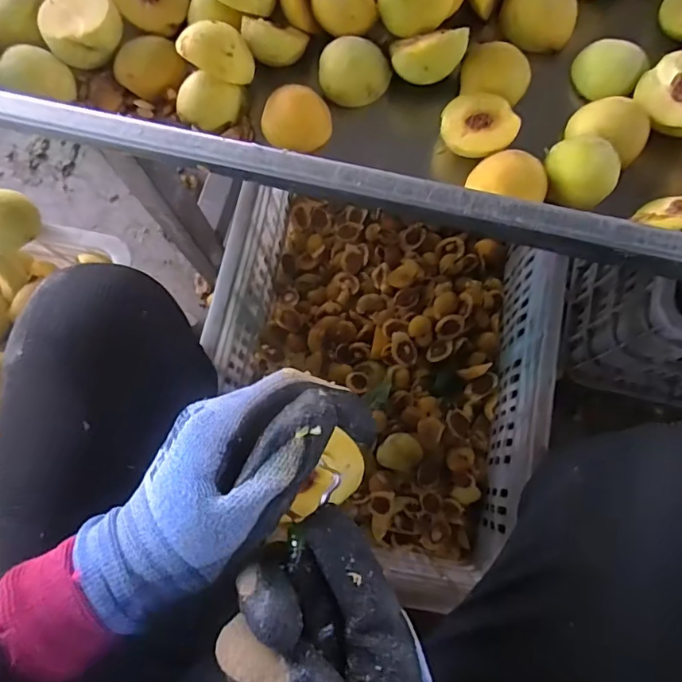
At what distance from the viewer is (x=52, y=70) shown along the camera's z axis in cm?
41.4

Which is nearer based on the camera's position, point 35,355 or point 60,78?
point 35,355

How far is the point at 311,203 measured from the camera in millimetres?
746

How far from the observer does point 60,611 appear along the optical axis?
0.706 feet

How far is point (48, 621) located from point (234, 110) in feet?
1.202

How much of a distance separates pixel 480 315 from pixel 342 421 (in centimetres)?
45.9

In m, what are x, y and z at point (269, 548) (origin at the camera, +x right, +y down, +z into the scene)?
(-0.032, 0.094, 0.233)

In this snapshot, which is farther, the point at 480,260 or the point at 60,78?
the point at 480,260

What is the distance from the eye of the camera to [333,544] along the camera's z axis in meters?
0.219

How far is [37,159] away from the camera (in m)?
0.877

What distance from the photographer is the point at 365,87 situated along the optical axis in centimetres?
41.9

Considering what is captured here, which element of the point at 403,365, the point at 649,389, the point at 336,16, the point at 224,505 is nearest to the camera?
the point at 224,505

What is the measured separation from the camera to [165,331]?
0.350 m

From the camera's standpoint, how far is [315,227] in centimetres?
74.5

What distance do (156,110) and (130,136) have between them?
7.7 centimetres

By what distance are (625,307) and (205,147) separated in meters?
0.490

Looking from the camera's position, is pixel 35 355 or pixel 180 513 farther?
pixel 35 355

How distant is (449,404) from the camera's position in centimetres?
63.3

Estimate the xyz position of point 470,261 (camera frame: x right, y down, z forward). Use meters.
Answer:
(0.177, -0.109, 0.707)

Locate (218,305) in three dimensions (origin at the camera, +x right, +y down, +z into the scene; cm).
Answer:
(-12.3, -3.6, 51.8)

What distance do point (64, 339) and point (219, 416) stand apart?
15.4 centimetres

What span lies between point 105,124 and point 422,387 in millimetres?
438

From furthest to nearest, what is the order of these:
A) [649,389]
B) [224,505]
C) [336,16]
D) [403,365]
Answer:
[649,389] > [403,365] > [336,16] > [224,505]
